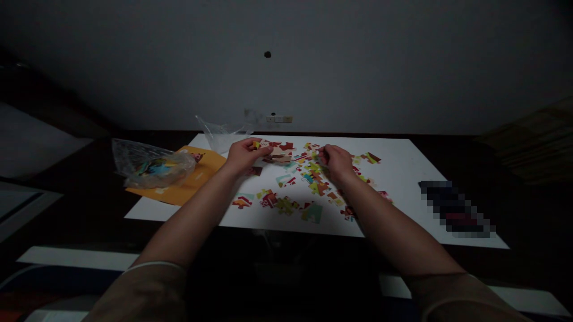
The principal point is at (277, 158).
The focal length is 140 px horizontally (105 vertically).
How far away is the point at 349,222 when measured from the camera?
0.34 metres

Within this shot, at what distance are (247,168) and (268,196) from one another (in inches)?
5.37

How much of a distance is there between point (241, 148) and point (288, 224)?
27.1cm

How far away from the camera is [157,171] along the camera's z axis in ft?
1.16

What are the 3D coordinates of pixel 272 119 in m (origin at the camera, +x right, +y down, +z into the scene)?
(-0.048, -0.505, 1.348)

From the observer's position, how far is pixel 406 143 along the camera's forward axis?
529 mm

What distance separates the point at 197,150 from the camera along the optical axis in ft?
1.51

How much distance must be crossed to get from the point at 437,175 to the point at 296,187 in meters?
0.43

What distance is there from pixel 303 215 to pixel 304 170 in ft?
0.57

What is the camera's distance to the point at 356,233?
1.044 ft

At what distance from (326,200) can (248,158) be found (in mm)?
258

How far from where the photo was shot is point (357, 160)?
47.7 centimetres

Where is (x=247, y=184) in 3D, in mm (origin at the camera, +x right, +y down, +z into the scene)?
(-92, 101, 423)

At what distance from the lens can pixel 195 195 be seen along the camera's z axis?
0.984 ft

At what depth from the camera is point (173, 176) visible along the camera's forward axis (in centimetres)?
35.7

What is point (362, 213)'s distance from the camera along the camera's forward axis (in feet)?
1.04

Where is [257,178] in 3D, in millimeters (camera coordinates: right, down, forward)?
(-63, 80, 438)

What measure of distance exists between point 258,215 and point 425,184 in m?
0.48
